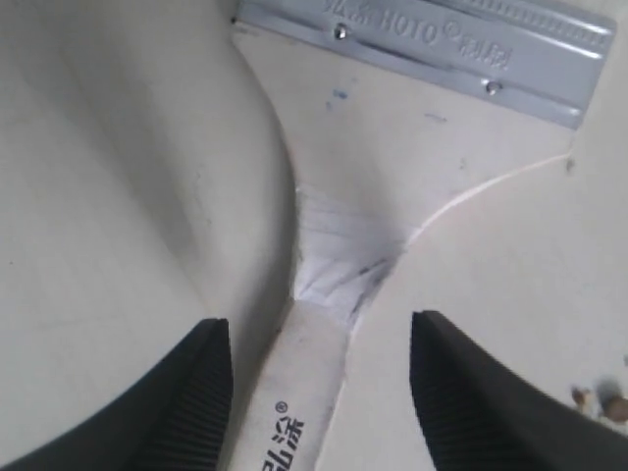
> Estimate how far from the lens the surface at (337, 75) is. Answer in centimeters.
12.8 centimeters
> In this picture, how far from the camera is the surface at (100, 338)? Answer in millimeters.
145 millimeters
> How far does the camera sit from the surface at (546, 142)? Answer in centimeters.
12.8 centimeters
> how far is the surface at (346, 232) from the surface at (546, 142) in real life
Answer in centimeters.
5.7 centimeters
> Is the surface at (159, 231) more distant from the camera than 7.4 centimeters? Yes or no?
yes
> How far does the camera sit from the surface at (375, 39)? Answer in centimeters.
12.5 centimeters
